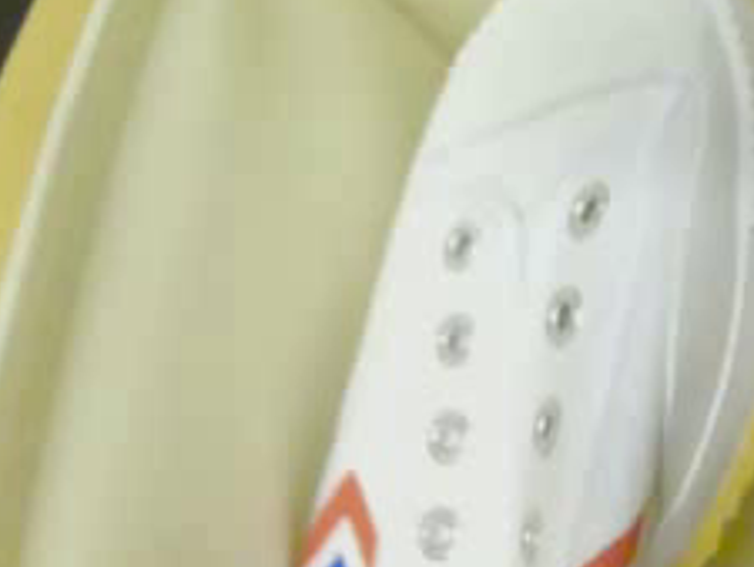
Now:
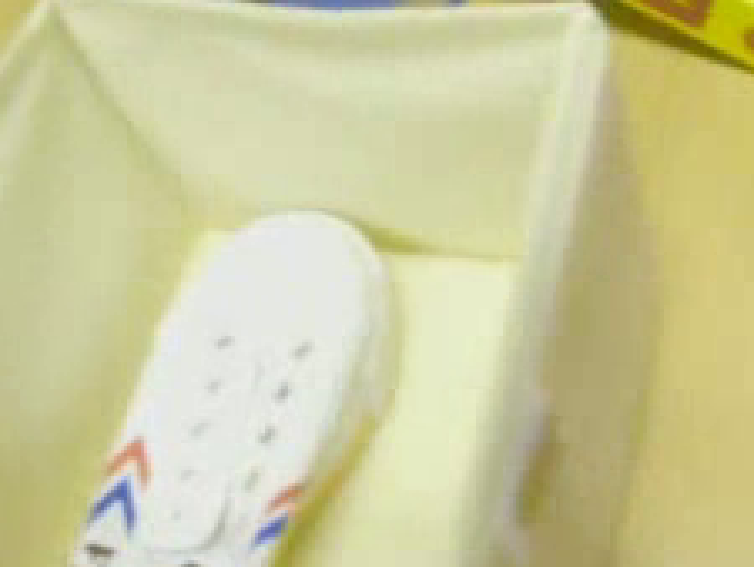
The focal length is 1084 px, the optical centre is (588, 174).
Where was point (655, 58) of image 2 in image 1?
out of view
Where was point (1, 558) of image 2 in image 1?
out of view
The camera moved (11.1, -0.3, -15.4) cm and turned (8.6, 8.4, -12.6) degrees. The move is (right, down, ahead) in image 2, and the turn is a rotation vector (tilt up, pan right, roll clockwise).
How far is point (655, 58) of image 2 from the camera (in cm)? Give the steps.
In image 1: out of view, so can't triangulate
Depth by eye ≈ 49.0 cm
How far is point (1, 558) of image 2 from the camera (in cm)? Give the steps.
In image 1: out of view, so can't triangulate
Depth by eye ≈ 30.4 cm
